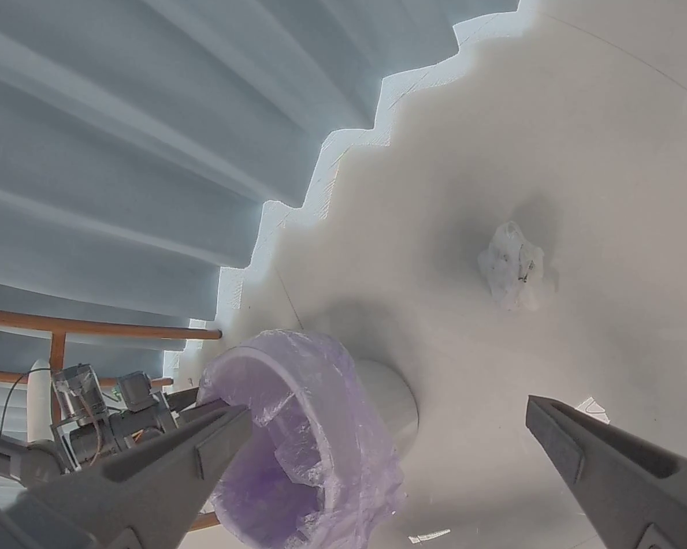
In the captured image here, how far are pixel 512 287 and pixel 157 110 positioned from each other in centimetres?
53.0

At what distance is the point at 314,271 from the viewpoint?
61.7 centimetres

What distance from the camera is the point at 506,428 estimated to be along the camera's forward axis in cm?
34.1

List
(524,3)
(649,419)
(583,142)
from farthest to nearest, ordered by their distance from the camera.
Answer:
(524,3)
(583,142)
(649,419)

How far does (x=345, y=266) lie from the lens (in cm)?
56.7

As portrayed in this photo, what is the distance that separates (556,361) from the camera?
12.60 inches

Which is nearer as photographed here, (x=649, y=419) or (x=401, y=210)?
(x=649, y=419)

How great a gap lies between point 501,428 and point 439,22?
0.660 m

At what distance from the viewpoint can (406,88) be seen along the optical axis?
56.7 cm

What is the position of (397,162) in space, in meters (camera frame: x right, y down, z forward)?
(0.100, -0.215, 0.543)

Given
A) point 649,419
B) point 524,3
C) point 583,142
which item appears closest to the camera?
point 649,419

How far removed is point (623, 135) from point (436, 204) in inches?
12.68

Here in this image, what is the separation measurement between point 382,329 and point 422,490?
0.267 m

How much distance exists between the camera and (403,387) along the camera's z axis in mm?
437

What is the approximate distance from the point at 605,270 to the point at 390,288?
0.329 m

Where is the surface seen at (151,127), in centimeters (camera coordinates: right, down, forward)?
(-27.7, -20.0, 36.3)

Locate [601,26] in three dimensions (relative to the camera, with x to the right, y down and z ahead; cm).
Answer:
(46.2, -46.9, 32.1)

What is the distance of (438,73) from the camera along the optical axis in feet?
1.733

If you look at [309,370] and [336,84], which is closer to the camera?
[309,370]

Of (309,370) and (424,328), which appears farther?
(424,328)

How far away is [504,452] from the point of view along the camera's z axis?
0.335 metres

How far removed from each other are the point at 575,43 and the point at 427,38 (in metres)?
0.284

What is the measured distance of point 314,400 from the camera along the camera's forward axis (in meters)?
0.235
